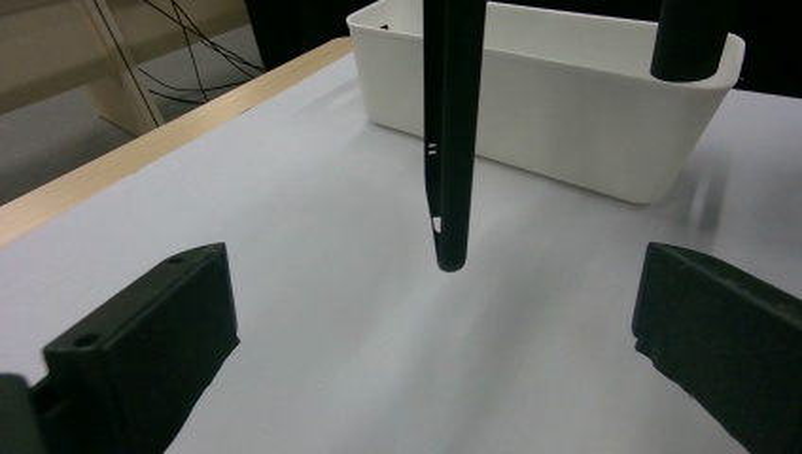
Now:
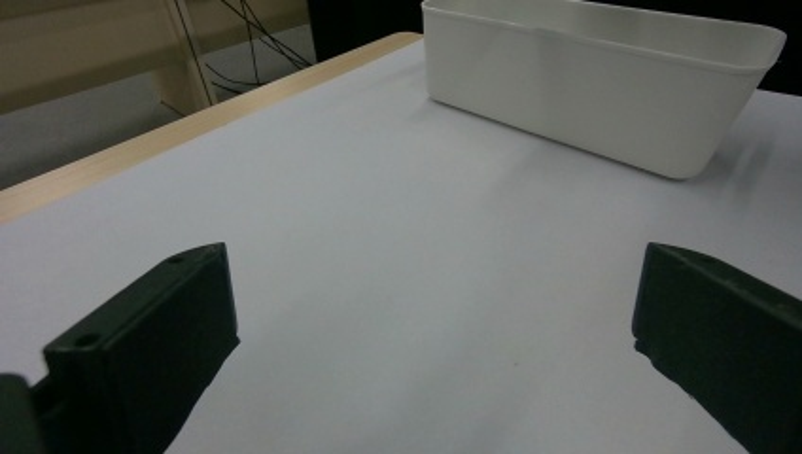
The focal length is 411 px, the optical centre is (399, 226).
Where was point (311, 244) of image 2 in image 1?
hidden
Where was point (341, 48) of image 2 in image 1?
[286, 49]
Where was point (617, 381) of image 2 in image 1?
out of view
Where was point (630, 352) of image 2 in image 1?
[604, 441]
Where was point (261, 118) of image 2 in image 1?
[179, 158]
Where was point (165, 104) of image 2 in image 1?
[104, 120]
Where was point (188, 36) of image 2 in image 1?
[118, 46]
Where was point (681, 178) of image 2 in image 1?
[644, 202]
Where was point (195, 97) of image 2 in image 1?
[135, 109]
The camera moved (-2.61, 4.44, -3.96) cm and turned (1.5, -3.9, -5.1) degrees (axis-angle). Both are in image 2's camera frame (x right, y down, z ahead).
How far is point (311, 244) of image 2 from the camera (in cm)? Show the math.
In image 1: hidden, so can't triangulate
Depth ≈ 28.3 cm
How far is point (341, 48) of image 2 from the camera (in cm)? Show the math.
In image 1: (286, 49)
Lens distortion: small
With the camera's turn undone = (286, 49) rotated by (-1.5, 3.9, 5.1) degrees = (332, 56)
Shift in x = 332 − 341 = -9 px, too small to triangulate
Depth ≈ 148.3 cm
